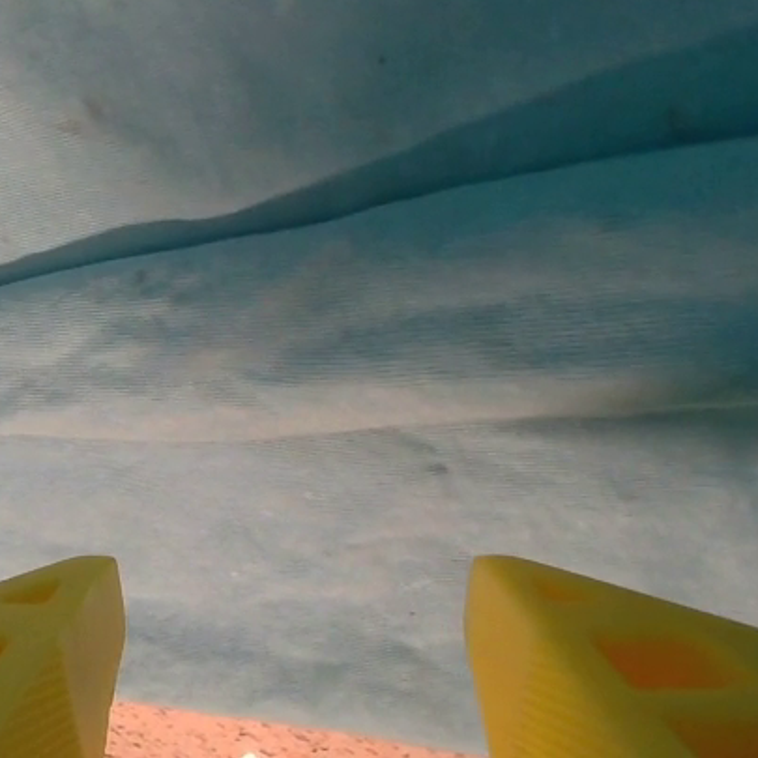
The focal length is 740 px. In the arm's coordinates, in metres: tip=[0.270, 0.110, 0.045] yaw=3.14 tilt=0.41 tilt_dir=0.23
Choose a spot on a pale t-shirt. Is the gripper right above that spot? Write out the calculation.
Pale t-shirt: pixel (279, 332)
Spot straight below the gripper: (367, 441)
Gap right in the image ≈ -0.014 m
Gap up in the image ≈ 0.019 m
Image right, in the arm's axes = (cos(yaw), sin(yaw)) = (cos(3.14), sin(3.14)) = (-1.000, 0.002)
Image up, in the arm's axes = (-sin(yaw), cos(yaw)) = (-0.002, -1.000)
Move = gap right × image right + gap up × image up = -0.014 × (-1.000, 0.002) + 0.019 × (-0.002, -1.000) = (0.014, -0.019) m
Target = tip + move = (0.270, 0.110) + (0.014, -0.019) = (0.284, 0.091) m
Distance to move = √(0.014² + (-0.019)²) = 0.024 m
Lined up (within 0.02 m)? 0.024 ≥ 0.02, so no
